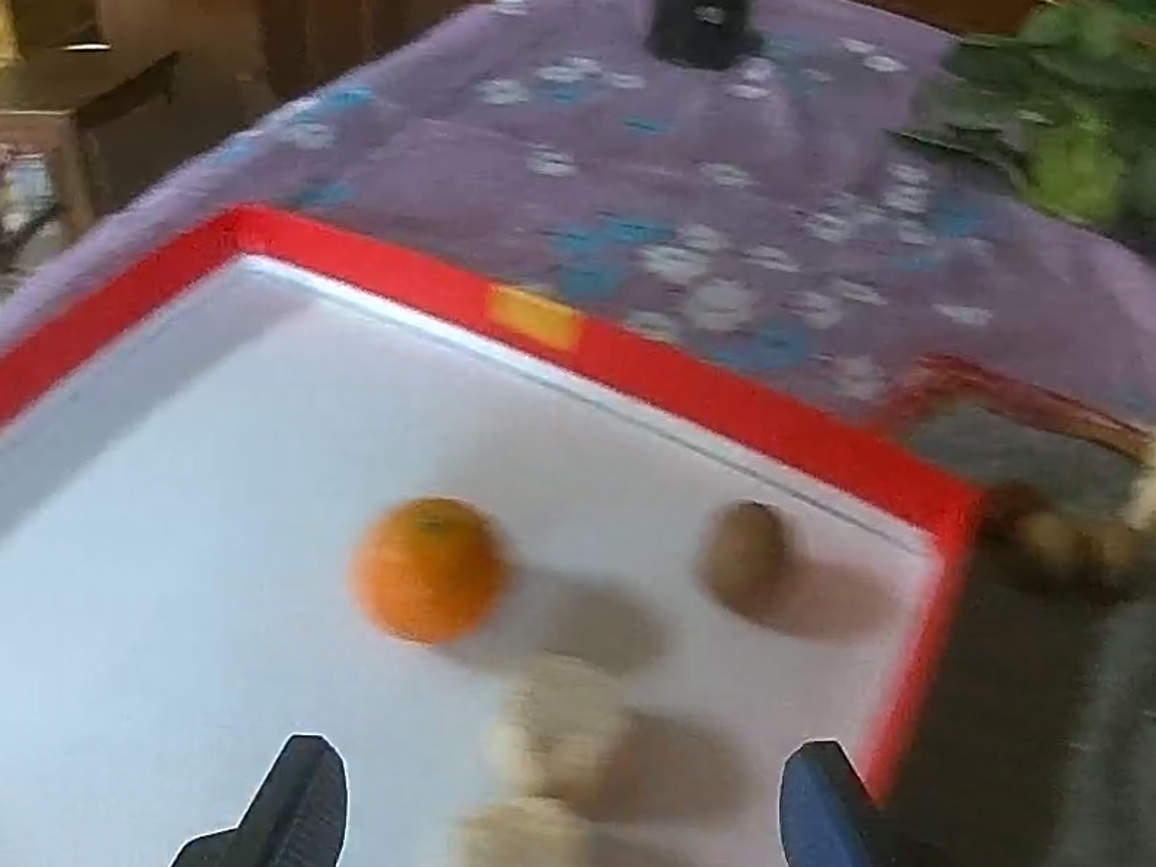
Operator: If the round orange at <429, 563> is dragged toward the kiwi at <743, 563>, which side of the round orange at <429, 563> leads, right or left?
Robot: Right.
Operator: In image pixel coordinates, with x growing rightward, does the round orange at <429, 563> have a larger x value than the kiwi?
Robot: No.
